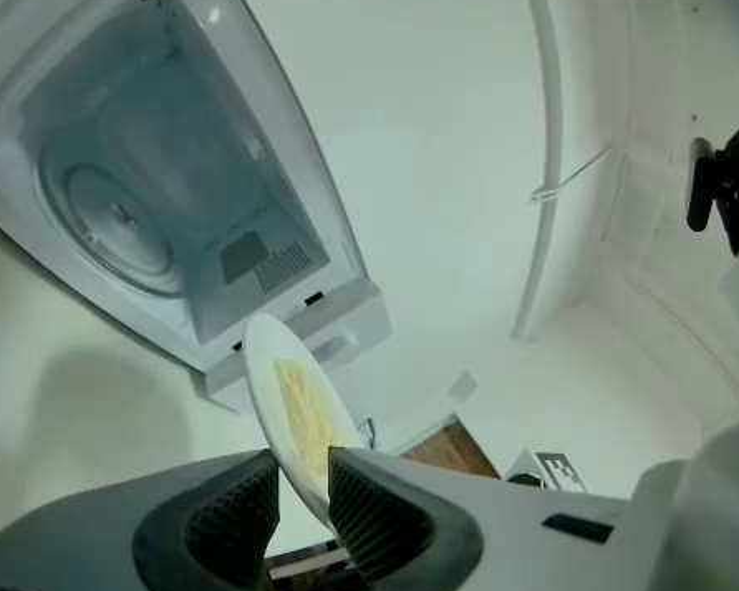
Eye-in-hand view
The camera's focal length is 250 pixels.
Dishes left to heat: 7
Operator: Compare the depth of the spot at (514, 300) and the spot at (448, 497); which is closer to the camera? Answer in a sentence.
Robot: The spot at (448, 497) is the nearer one.
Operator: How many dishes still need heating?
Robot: 7 dishes
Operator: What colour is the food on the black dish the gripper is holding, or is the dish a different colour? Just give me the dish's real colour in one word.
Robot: White
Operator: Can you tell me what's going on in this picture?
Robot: A robot gripper is holding a white dish with something pale yellow on it in front of an open microwave.
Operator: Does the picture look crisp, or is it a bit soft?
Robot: A bit soft
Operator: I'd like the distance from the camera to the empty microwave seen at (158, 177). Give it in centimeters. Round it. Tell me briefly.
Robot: 30 cm.
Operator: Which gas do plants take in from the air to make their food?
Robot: Carbon dioxide
